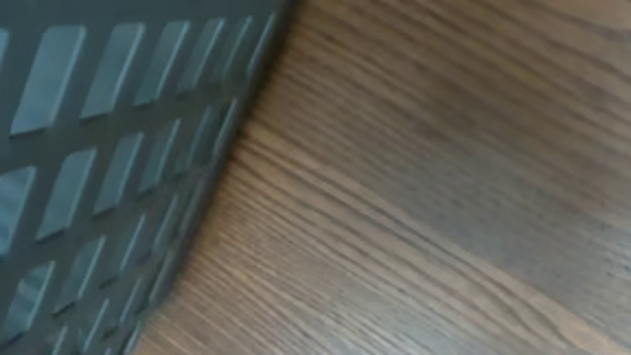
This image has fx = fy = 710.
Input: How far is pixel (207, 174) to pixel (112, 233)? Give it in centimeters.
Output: About 6.7 centimetres, straight-line.
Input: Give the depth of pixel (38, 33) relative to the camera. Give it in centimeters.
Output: 15.4 centimetres.
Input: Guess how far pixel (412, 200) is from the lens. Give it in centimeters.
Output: Looks like 31.2 centimetres.
